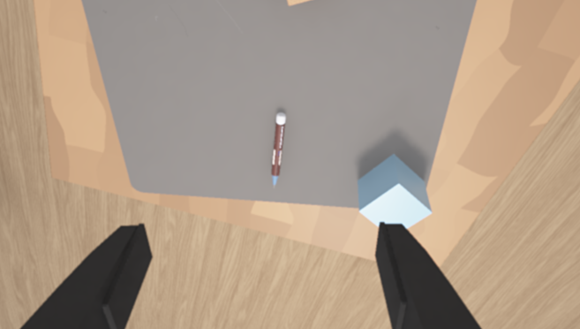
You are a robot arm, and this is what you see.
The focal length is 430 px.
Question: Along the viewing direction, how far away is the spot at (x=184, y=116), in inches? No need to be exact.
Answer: 18 inches

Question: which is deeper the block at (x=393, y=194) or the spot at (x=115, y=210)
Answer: The spot at (x=115, y=210)

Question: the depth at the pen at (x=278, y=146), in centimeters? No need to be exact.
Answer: 46 centimeters

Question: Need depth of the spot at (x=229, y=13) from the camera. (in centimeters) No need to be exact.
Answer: 39 centimeters

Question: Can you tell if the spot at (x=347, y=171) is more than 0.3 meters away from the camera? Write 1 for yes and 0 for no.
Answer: 1

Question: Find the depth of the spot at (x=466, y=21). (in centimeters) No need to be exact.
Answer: 37 centimeters

